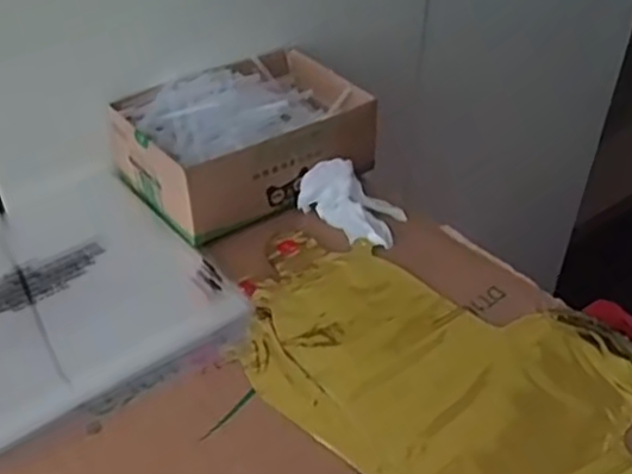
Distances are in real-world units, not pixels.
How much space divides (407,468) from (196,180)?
24.8cm

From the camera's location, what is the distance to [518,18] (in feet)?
3.943

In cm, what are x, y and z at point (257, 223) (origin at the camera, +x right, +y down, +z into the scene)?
(-4.6, -1.1, 59.7)

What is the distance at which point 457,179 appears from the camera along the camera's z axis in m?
1.437

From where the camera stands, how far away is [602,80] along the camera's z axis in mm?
1193

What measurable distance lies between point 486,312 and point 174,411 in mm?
223

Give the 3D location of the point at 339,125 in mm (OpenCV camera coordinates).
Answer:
(19, -89, 602)

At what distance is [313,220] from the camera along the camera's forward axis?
0.604m

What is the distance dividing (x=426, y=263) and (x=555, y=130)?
2.677ft

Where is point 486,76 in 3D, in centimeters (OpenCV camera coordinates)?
(29.8, -28.0, 130.0)

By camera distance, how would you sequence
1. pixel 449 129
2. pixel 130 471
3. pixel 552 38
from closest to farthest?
pixel 130 471, pixel 552 38, pixel 449 129

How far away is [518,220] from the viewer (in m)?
1.419

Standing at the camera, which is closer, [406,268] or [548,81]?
[406,268]

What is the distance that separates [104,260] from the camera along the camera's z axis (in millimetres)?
702

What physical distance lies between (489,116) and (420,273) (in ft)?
2.782

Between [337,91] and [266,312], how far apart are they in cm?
22.5

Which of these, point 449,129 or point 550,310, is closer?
point 550,310

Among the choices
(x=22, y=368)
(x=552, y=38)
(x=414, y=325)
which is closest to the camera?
(x=414, y=325)

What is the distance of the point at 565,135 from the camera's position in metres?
1.278

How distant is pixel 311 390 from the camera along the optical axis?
1.582 feet

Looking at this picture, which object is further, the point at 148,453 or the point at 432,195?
the point at 432,195

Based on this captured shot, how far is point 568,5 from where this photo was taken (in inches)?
44.79

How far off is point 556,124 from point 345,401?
3.090 feet
